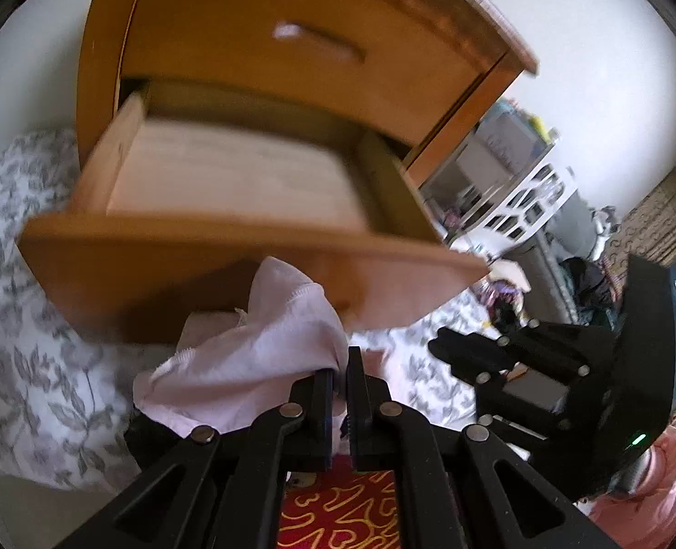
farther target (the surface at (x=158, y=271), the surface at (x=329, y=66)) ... The surface at (x=329, y=66).
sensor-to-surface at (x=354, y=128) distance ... 16.4 inches.
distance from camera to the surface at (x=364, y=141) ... 17.0 inches.
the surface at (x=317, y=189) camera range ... 14.0 inches.
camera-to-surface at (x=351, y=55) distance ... 8.8 inches.
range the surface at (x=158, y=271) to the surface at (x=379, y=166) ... 14.0 inches.
